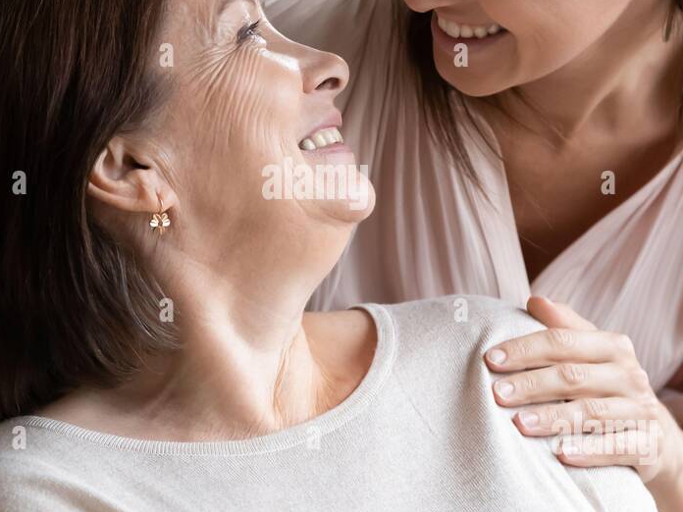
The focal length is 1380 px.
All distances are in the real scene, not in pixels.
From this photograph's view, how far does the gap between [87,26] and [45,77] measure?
0.05 m

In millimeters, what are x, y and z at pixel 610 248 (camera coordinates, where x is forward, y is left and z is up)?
(1372, -267, 7)

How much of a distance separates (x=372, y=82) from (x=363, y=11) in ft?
0.23

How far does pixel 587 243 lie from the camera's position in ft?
4.47

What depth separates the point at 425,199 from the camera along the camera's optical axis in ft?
4.43

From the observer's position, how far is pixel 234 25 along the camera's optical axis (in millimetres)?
1064

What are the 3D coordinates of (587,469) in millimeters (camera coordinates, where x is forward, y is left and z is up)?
(1115, -198, -172)

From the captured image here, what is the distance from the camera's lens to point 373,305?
3.97 ft

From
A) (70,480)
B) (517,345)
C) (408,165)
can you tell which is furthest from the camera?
(408,165)

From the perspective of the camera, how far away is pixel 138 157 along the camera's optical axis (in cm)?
102

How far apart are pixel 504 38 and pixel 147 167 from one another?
34 centimetres

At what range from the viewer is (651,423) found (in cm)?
116

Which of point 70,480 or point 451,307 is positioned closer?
point 70,480

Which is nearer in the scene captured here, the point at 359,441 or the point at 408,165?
the point at 359,441

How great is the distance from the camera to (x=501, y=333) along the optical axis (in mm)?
1164

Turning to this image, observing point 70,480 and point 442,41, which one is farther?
point 442,41

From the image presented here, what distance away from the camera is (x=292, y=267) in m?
1.05

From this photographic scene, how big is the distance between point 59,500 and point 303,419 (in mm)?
208

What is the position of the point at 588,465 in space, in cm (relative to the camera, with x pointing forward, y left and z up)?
(112, -20, -17)

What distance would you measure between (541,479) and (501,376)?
0.10 metres

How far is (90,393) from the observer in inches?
41.4

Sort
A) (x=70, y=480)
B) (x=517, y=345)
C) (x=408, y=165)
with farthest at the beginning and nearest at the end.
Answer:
(x=408, y=165), (x=517, y=345), (x=70, y=480)

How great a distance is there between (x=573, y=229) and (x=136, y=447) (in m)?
0.59
